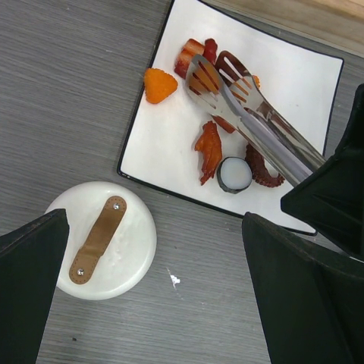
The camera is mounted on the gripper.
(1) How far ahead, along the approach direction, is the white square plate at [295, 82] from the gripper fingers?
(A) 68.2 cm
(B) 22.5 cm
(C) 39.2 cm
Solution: (B) 22.5 cm
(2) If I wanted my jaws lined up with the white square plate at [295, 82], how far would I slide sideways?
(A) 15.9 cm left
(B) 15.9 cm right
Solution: (B) 15.9 cm right
